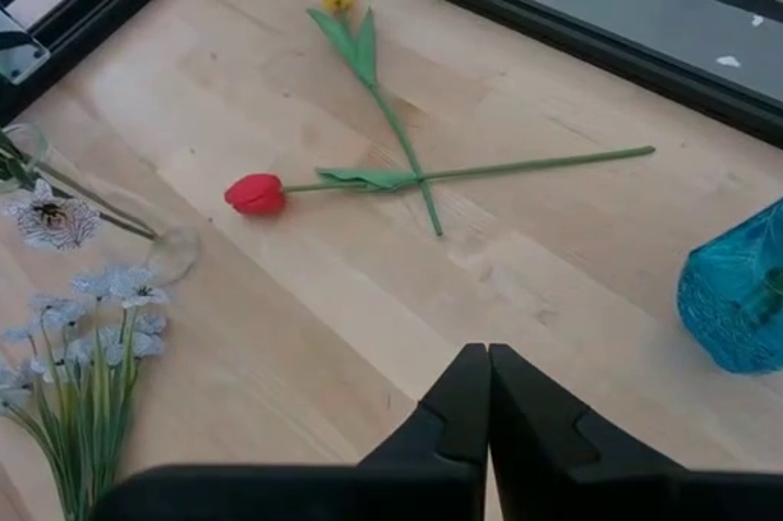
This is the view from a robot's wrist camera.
The longest side of the red tulip seen at column 256, row 196 is approximately 0.051 metres.
To fit around the red tulip seen at column 256, row 196, the fingers should spread 0.033 metres.
Looking through the camera, the green stem seen at column 374, row 90 is about 0.440 metres away.
